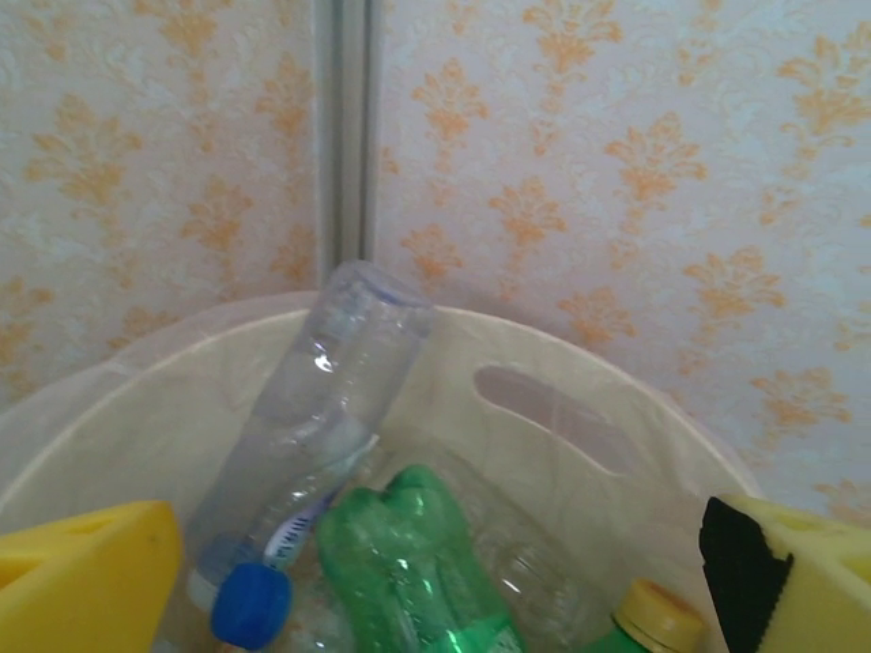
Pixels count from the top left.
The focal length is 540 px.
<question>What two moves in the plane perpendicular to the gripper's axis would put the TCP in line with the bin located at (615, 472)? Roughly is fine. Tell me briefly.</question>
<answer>Move 9 centimeters right and 10 centimeters down.</answer>
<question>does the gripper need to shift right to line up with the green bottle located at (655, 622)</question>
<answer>yes</answer>
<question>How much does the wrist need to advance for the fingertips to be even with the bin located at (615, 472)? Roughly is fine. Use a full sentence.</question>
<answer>For the fingertips to be even with the bin located at (615, 472), the arm must advance 13 centimeters.</answer>
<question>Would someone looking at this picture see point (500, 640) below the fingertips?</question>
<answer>Yes.</answer>
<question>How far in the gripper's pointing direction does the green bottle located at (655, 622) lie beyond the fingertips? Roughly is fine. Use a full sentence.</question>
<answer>Looking down the gripper's axis, the fingertips are behind the green bottle located at (655, 622) by 7 centimeters.</answer>
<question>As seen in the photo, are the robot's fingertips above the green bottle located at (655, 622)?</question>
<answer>Yes.</answer>
